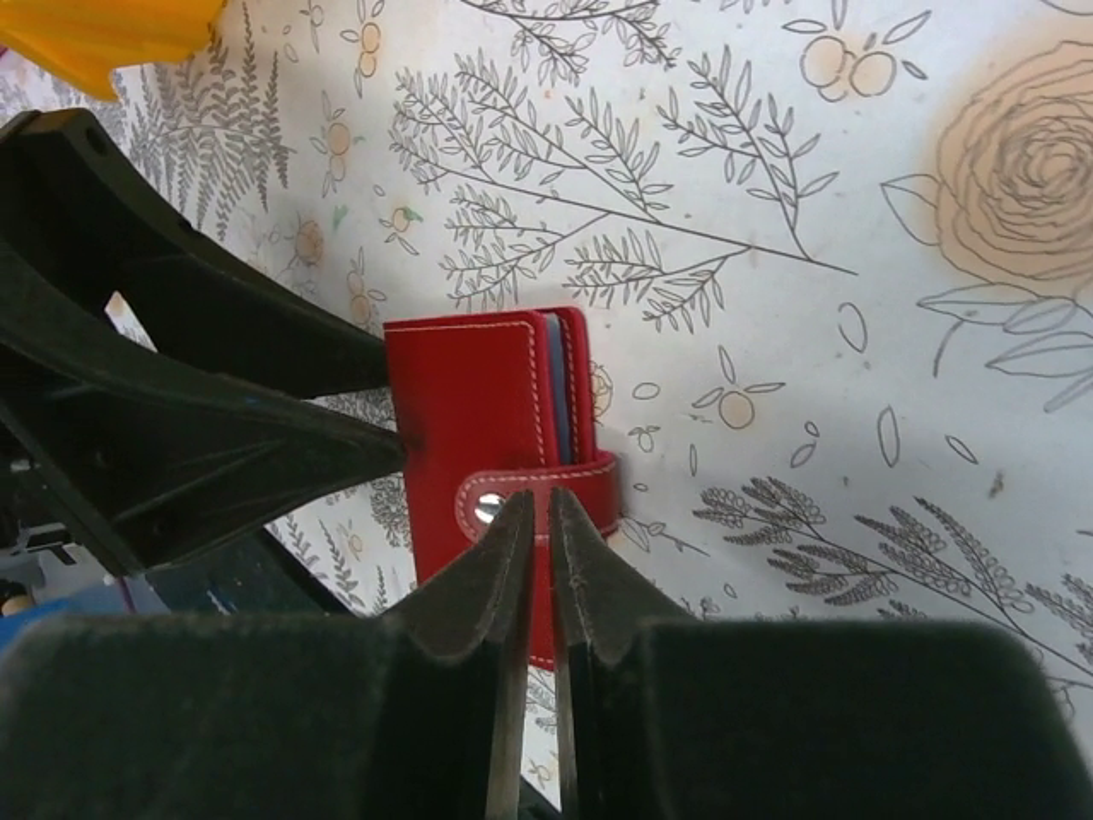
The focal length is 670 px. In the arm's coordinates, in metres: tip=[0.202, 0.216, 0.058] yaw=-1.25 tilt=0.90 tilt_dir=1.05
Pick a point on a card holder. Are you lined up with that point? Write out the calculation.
Card holder: at (496, 426)
Going straight down, the gripper lands at: (649, 459)
Offset right in the picture ≈ -0.041 m
Offset up in the picture ≈ 0.006 m
Picture right, in the arm's axes = (cos(yaw), sin(yaw)) = (cos(-1.25), sin(-1.25)) = (0.315, -0.949)
Picture up, in the arm's axes = (-sin(yaw), cos(yaw)) = (0.949, 0.315)
Move = offset right · picture right + offset up · picture up = -0.041 · (0.315, -0.949) + 0.006 · (0.949, 0.315) = (-0.007, 0.041) m
New position = tip + move = (0.202, 0.216) + (-0.007, 0.041) = (0.195, 0.257) m
Distance to move = √((-0.007)² + 0.041²) = 0.042 m
Lined up (within 0.02 m)? 0.042 ≥ 0.02, so no
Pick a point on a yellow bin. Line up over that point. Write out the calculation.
Yellow bin: at (77, 38)
Going straight down, the gripper lands at: (649, 459)
Offset right in the picture ≈ -0.222 m
Offset up in the picture ≈ 0.133 m
Picture right, in the arm's axes = (cos(yaw), sin(yaw)) = (cos(-1.25), sin(-1.25)) = (0.315, -0.949)
Picture up, in the arm's axes = (-sin(yaw), cos(yaw)) = (0.949, 0.315)
Move = offset right · picture right + offset up · picture up = -0.222 · (0.315, -0.949) + 0.133 · (0.949, 0.315) = (0.056, 0.253) m
New position = tip + move = (0.202, 0.216) + (0.056, 0.253) = (0.258, 0.469) m
Distance to move = √(0.056² + 0.253²) = 0.259 m
Already lined up (within 0.02 m)? 0.259 ≥ 0.02, so no
